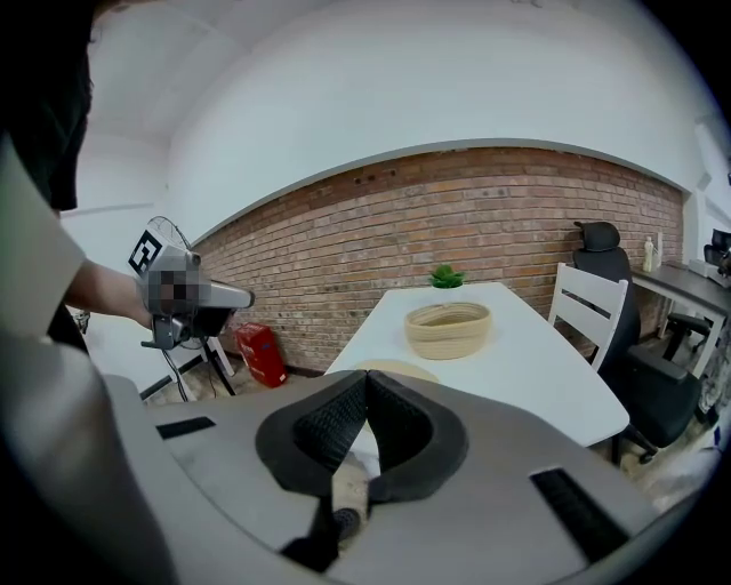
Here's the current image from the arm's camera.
Is the box near (448, 328) at less than 76 cm from the camera? Reply YES or NO.
YES.
I'd like to know the distance between the box near (448, 328) and the point at (407, 293). In centimeters, please. Tell me briefly.
About 53.9 cm.
How far into the scene is the small plant near (446, 278), counting from the camera? In centimeters, please. Answer in a sentence.
The camera is 55.2 cm from the small plant near (446, 278).
How far apart are the small plant near (446, 278) and the point at (452, 273) in real space, point to point? In centimeters, please. Answer in a sentence.
I'd say 5.6 cm.
I need the actual distance from the point at (390, 296) to the point at (323, 253), not the on-screen one. In centimeters, please. Answer in a sentence.
My estimate is 50.1 cm.
What's the depth of the point at (323, 253) in this frame? In centimeters, please. Tell me briefly.
Close to 105.9 cm.
